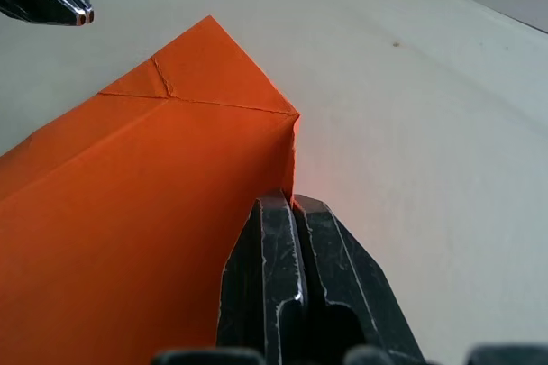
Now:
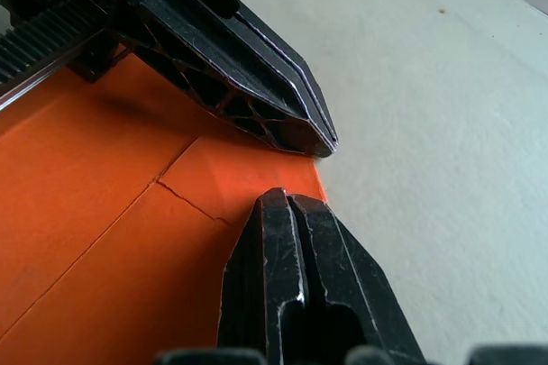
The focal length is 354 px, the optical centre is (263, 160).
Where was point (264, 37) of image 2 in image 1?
moved
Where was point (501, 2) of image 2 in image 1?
[467, 18]
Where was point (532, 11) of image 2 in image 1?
[503, 21]
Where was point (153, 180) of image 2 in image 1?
moved
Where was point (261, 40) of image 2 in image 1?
moved
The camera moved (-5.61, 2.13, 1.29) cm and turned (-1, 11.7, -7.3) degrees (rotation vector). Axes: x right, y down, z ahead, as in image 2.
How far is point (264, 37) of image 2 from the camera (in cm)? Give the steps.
Same point in image 1: it moved, so can't triangulate
Depth ≈ 10.4 cm
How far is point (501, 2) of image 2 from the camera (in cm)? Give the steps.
Same point in image 1: (467, 18)
Lens distortion: small
Corrected for the turn = (467, 18) rotated by (1, -11.7, 7.3) degrees = (396, 45)
Disparity in x = 396 − 501 = -105 px
Pixels from centre = 396 − 263 = 133 px
Depth = (focal length × move right − pixels from centre × move ahead) ÷ disparity = (354 × (-5.61) − 133 × 1.29) ÷ (-105) = (-1985.94 − 171.57) ÷ (-105) = -2157.51 ÷ (-105) = 20.5 cm
